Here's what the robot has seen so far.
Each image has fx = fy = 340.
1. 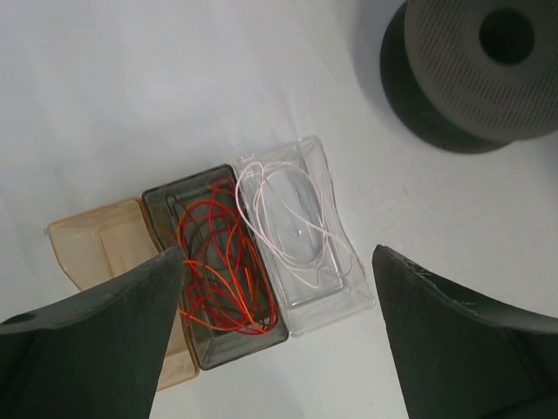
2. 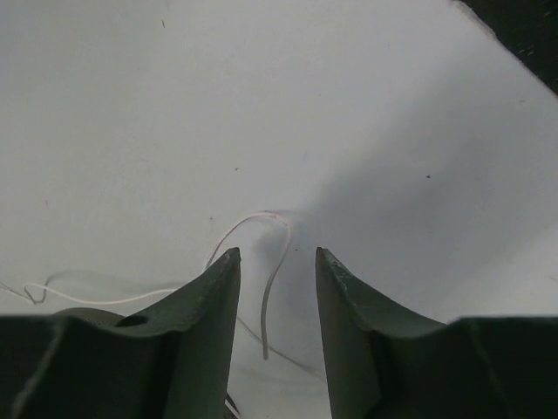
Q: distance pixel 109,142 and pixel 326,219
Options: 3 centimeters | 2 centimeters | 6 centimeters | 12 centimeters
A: 12 centimeters
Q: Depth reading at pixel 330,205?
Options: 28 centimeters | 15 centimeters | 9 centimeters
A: 15 centimeters
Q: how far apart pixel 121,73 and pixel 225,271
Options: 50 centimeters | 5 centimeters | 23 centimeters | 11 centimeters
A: 11 centimeters
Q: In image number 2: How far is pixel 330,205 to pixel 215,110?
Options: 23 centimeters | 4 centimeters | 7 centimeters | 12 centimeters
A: 7 centimeters
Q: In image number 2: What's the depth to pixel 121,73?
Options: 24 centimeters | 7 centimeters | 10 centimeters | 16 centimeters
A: 16 centimeters
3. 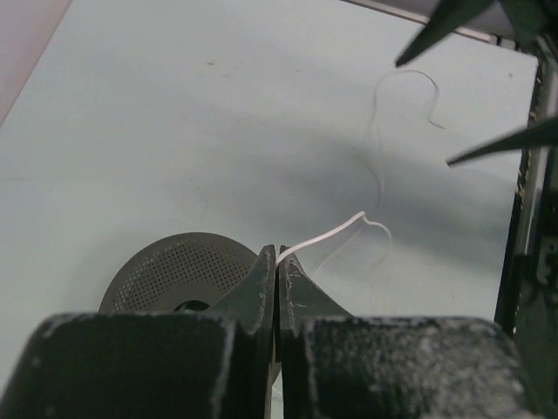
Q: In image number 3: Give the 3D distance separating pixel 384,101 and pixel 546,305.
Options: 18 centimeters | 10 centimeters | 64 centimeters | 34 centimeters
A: 34 centimeters
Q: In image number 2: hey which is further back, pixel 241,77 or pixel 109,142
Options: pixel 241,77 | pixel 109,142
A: pixel 109,142
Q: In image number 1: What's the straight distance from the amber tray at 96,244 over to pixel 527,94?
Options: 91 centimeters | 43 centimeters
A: 43 centimeters
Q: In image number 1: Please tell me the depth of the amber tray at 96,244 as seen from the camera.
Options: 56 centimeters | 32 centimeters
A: 32 centimeters
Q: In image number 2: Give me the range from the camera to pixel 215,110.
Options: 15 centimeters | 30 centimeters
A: 15 centimeters
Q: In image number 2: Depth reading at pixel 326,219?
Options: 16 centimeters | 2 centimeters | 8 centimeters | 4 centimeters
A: 16 centimeters
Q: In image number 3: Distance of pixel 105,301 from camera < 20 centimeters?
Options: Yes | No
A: No
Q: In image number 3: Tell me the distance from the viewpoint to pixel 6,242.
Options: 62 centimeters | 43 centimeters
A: 43 centimeters
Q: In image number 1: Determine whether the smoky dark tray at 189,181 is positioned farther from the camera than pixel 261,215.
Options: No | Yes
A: No
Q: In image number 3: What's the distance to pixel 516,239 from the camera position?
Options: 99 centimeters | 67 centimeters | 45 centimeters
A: 45 centimeters
